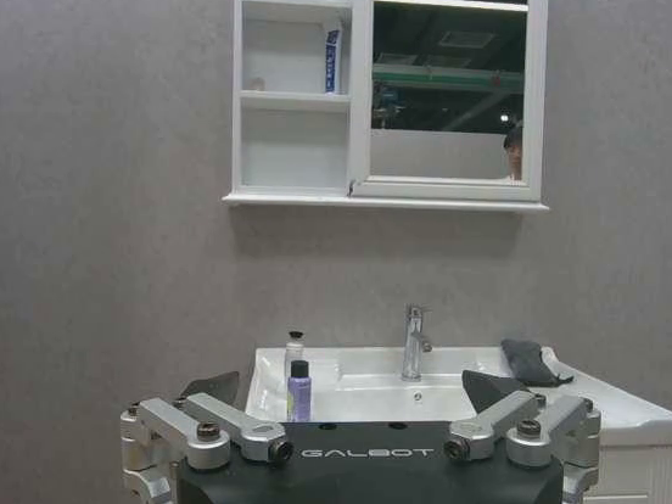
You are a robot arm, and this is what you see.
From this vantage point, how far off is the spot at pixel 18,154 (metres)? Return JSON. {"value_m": 1.132}
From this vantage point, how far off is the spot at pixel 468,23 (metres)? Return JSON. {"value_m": 1.153}
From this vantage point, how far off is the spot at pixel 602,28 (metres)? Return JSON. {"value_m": 1.268}
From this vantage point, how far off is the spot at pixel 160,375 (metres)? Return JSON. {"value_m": 1.196}
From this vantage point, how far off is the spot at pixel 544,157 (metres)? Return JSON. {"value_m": 1.267}
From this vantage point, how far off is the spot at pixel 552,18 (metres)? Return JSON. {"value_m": 1.256}
